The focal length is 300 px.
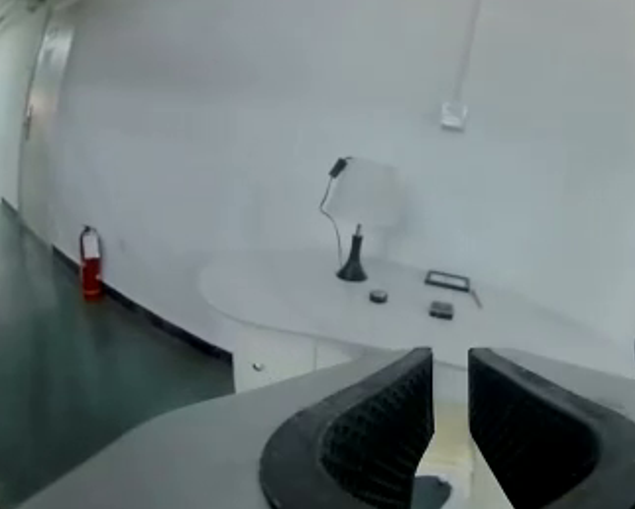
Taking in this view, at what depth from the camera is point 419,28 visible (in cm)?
87.4

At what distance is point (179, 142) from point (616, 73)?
1940mm

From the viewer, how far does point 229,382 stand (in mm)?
1614

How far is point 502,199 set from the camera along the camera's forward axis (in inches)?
35.31

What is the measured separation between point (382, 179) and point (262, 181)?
63.8cm

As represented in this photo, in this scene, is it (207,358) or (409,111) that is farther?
(207,358)

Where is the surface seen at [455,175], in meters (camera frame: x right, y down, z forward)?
(0.476, -0.279, 0.951)

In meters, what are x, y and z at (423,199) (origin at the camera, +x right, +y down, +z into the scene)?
(0.376, -0.198, 1.021)

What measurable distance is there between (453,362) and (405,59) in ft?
3.35

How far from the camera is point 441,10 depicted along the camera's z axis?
821 millimetres

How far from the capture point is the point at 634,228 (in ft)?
2.26

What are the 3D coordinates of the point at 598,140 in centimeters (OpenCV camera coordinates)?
(97.4, -39.8, 68.0)

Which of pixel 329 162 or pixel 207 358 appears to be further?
pixel 207 358

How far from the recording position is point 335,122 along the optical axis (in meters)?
1.10

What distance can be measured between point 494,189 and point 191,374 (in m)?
1.67

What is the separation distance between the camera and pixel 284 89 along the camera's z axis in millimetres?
1158

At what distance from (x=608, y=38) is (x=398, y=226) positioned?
1144 millimetres

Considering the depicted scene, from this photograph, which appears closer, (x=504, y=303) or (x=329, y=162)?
(x=504, y=303)

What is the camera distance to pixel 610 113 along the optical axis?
630 millimetres

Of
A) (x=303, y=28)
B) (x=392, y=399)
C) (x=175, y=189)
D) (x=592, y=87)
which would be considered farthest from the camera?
(x=175, y=189)

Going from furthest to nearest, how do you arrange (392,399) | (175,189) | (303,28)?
(175,189), (303,28), (392,399)

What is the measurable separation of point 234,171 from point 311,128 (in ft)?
1.32

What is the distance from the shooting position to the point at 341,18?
0.99m
